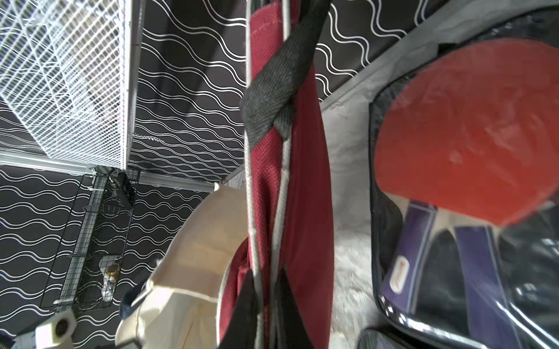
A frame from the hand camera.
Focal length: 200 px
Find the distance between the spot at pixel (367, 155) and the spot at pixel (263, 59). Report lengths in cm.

Estimated: 26.0 cm.

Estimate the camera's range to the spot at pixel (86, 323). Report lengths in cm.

It's roughly 55.7 cm from the lens.

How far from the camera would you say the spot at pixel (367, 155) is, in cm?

Maybe 29.2 cm.

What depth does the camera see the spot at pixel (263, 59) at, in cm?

Maybe 7.7 cm.

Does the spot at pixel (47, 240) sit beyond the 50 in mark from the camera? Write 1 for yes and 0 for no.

0

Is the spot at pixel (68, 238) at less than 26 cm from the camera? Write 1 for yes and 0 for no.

0

